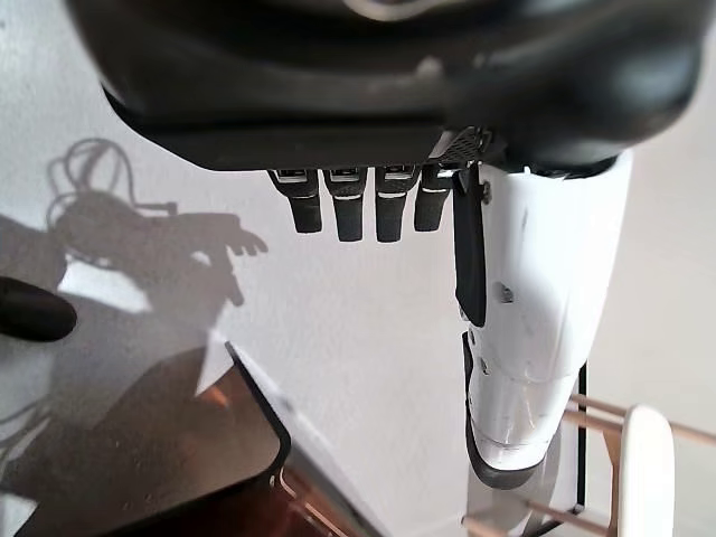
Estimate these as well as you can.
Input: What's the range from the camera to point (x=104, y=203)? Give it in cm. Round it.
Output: Roughly 52 cm.
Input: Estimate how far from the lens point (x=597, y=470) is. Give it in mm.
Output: It's roughly 1285 mm from the lens.
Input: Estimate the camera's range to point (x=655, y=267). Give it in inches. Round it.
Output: That's 46 in.
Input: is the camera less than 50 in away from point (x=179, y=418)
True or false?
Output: true
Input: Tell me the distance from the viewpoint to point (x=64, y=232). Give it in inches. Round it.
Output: I'd estimate 19 in.
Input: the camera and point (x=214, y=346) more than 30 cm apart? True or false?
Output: true
